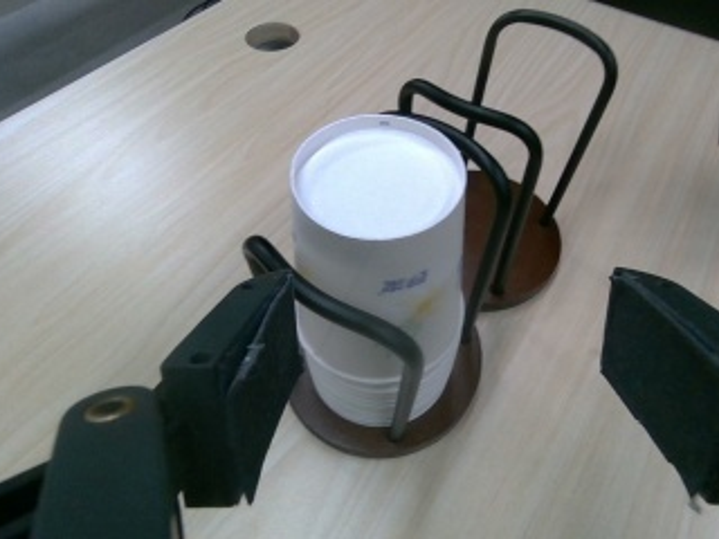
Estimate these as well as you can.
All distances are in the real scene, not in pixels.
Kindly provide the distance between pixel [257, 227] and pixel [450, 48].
257 millimetres
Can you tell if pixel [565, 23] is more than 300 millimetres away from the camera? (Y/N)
N
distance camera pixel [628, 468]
227 millimetres
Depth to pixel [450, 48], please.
437 millimetres
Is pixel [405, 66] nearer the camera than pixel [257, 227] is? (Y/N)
N
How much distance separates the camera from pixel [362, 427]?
235 millimetres
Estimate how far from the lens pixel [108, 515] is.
50 millimetres
